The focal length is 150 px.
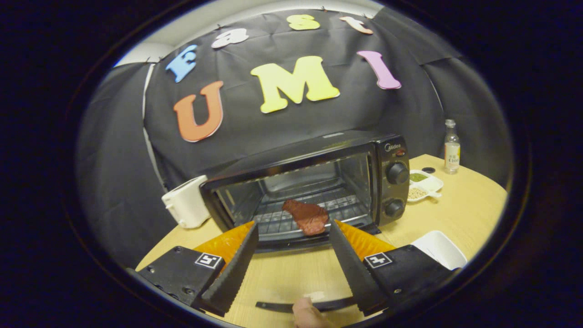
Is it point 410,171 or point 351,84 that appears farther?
point 351,84

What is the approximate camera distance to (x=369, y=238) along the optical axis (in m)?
0.100

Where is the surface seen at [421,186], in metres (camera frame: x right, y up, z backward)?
(0.341, -0.050, -0.294)

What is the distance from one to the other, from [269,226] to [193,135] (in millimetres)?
636

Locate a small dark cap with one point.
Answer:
(427, 169)

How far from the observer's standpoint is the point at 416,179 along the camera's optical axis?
33.2 cm

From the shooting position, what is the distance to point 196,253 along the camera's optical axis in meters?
0.066

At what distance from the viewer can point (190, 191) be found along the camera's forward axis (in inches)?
16.64

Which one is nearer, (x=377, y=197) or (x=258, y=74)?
(x=377, y=197)

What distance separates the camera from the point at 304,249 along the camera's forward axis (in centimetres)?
25.0

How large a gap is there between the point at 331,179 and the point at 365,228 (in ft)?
0.725

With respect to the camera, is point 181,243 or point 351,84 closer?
point 181,243

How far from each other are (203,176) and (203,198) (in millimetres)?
393

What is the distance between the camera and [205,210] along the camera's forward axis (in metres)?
0.462

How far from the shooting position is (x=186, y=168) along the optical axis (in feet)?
2.068

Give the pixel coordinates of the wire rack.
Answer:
(278, 222)

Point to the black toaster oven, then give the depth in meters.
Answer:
(314, 181), 0.429 meters

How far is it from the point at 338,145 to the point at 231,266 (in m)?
0.197

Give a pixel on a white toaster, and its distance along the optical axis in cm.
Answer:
(186, 207), 38.4 cm

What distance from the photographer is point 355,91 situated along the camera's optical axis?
0.531 metres

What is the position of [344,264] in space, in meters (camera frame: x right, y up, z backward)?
(0.038, -0.085, -0.088)

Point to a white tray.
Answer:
[439, 248]

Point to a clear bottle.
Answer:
[452, 146]
